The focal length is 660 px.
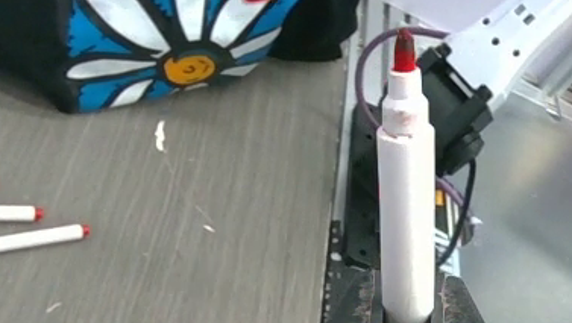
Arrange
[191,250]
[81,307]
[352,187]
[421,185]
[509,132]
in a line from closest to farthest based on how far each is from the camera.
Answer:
1. [421,185]
2. [81,307]
3. [191,250]
4. [352,187]
5. [509,132]

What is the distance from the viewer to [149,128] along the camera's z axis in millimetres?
553

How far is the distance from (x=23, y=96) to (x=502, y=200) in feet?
1.49

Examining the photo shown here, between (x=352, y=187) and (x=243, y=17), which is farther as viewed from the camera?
(x=352, y=187)

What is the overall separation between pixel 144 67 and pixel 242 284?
0.590 ft

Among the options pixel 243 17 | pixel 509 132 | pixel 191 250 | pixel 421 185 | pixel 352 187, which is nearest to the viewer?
pixel 421 185

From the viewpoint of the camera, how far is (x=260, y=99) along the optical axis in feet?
2.06

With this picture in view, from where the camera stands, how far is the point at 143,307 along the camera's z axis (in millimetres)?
451

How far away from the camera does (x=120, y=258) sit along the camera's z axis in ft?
1.54

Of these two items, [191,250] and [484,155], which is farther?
[484,155]

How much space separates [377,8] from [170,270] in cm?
46.6

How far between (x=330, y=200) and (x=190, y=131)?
0.13 meters

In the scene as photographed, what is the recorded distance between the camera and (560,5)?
46.8cm

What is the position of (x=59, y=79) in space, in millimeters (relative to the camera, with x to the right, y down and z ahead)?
(-156, -57, 508)

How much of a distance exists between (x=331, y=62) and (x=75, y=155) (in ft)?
0.97

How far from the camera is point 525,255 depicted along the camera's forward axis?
634mm

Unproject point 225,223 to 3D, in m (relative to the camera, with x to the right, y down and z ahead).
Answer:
(-0.044, 0.049, 0.520)

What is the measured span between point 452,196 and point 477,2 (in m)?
0.29

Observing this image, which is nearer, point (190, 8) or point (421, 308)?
point (421, 308)

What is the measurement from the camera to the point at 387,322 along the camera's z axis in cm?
11.4

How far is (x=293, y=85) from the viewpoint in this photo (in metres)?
0.66

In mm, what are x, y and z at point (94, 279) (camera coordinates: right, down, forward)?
(-121, 78, 452)

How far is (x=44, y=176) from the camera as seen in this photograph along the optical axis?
1.602 feet
